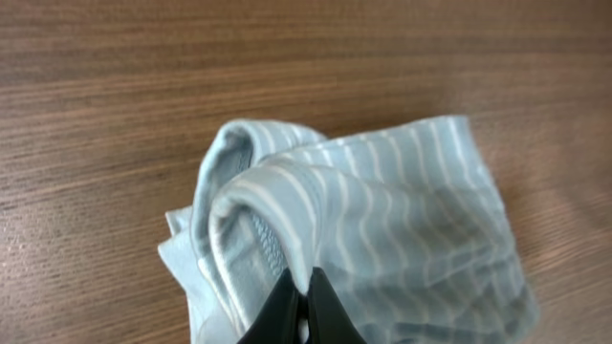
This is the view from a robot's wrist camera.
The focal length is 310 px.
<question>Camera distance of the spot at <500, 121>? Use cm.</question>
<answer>~20.8 centimeters</answer>
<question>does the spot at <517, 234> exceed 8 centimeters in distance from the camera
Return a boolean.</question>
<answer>True</answer>
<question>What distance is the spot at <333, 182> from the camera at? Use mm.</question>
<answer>~155 millimeters</answer>
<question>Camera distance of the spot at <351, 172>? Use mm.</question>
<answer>~165 millimeters</answer>
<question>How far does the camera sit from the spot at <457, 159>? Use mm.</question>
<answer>~195 millimeters</answer>
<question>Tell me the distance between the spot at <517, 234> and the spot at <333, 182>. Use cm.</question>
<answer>~13.8 centimeters</answer>
